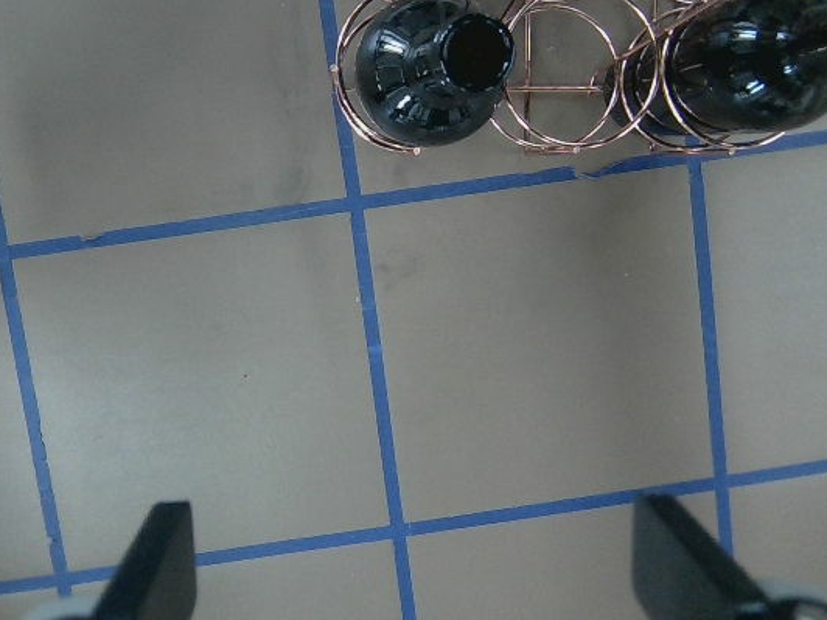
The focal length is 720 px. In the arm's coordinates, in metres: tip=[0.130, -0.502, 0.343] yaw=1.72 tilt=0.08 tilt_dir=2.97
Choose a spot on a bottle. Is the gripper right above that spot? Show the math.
Bottle: pixel (436, 59)
Spot straight below the gripper: (361, 310)
Gap right in the image ≈ 0.024 m
Gap up in the image ≈ 0.123 m
Image right, in the arm's axes = (cos(yaw), sin(yaw)) = (cos(1.72), sin(1.72)) = (-0.149, 0.989)
Image up, in the arm's axes = (-sin(yaw), cos(yaw)) = (-0.989, -0.149)
Move = gap right × image right + gap up × image up = 0.024 × (-0.149, 0.989) + 0.123 × (-0.989, -0.149) = (-0.125, 0.005) m
Goal = tip + move = (0.130, -0.502) + (-0.125, 0.005) = (0.005, -0.497) m
Length of the move = √((-0.125)² + 0.005²) = 0.125 m
Lined up (within 0.02 m)? 0.125 ≥ 0.02, so no
